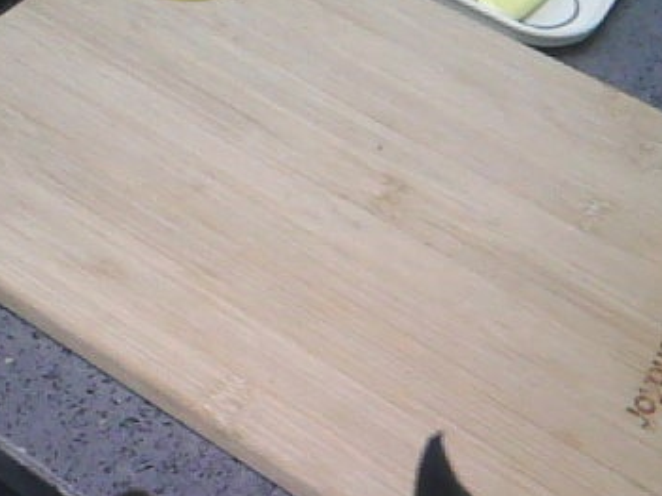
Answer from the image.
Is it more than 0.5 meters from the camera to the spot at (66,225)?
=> no
